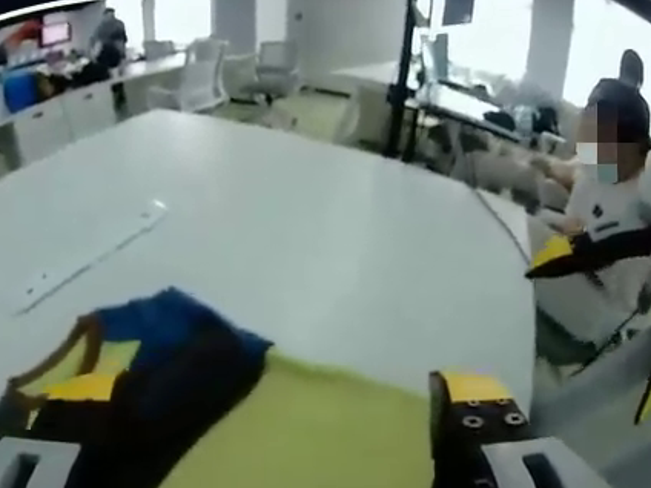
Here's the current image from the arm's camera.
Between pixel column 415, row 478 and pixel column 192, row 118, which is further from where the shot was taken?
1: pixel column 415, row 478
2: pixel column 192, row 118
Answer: 2
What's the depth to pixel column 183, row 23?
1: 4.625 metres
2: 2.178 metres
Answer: 1
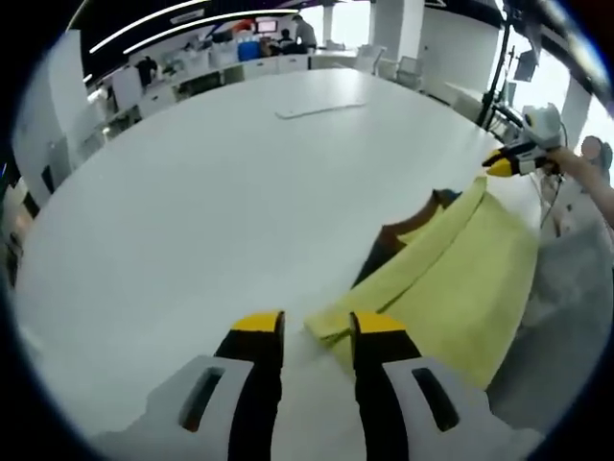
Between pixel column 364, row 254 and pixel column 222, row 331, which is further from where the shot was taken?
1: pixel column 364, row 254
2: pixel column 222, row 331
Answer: 1
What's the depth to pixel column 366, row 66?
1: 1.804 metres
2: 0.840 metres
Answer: 1
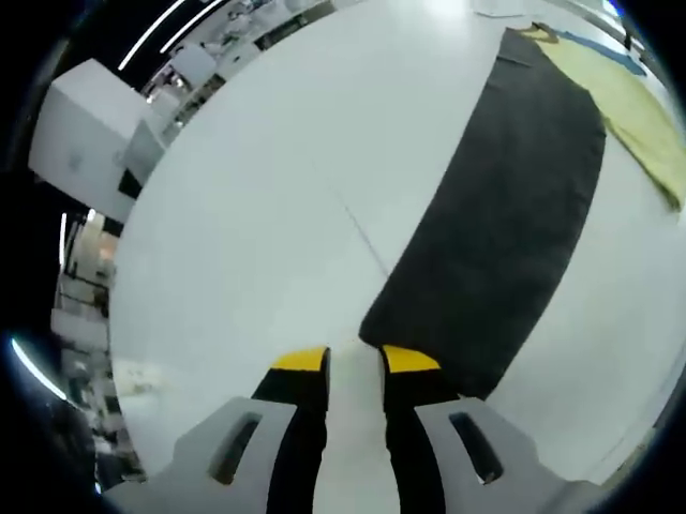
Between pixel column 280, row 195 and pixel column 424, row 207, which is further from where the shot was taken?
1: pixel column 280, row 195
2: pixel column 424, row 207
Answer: 1
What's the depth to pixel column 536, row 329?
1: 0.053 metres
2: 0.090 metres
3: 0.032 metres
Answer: 2
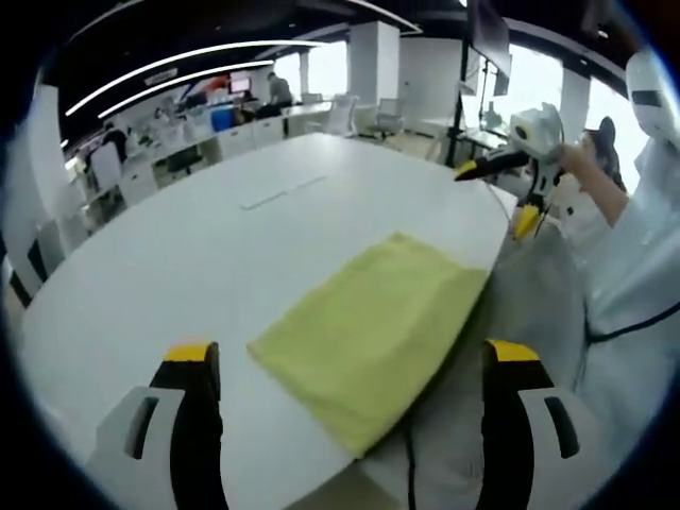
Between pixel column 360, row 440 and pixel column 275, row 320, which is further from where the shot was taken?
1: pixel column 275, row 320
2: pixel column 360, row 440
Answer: 1
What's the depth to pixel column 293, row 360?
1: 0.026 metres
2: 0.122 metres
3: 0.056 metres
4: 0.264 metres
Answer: 4
